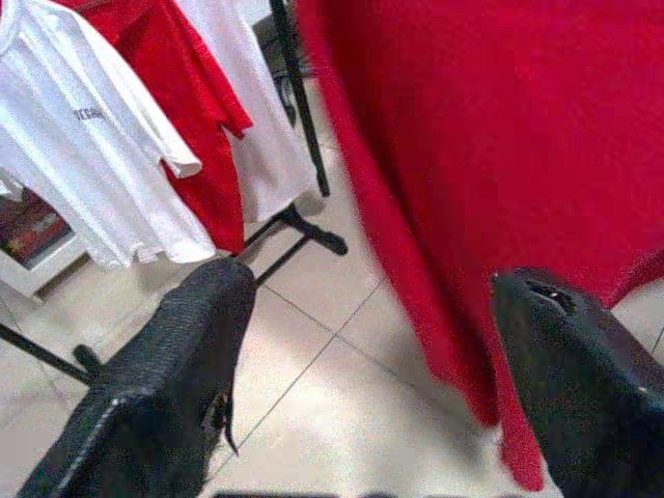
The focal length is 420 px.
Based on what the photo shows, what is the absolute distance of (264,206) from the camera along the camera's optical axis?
3.364ft

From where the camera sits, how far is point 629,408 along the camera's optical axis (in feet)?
0.19

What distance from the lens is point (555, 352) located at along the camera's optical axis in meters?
0.07

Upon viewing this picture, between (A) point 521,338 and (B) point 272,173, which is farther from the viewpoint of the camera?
(B) point 272,173

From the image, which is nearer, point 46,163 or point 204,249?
point 46,163

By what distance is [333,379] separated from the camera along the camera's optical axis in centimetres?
89.9

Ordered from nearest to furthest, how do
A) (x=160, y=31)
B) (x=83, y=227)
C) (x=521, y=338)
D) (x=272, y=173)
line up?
(x=521, y=338), (x=160, y=31), (x=83, y=227), (x=272, y=173)

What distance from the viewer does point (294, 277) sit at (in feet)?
3.53

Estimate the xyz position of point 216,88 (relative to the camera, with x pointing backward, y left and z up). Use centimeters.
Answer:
(-71.6, 20.1, 27.7)

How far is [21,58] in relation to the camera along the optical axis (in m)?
0.59

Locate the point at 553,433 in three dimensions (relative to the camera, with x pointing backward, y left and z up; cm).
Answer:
(-7.7, -4.0, -3.4)

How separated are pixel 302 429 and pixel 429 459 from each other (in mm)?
252

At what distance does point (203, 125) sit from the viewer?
2.421 ft

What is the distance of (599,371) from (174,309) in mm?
69

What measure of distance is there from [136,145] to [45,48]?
0.562ft

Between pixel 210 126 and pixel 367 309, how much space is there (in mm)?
520

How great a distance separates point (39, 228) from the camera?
3.812ft

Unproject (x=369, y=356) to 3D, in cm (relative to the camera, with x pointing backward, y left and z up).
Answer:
(-91.1, -7.7, -22.8)

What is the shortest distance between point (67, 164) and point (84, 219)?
0.352 feet

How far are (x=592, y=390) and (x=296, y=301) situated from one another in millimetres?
982

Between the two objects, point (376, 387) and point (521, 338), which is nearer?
point (521, 338)

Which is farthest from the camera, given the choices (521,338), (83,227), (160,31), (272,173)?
(272,173)

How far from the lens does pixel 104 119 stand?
0.65 meters
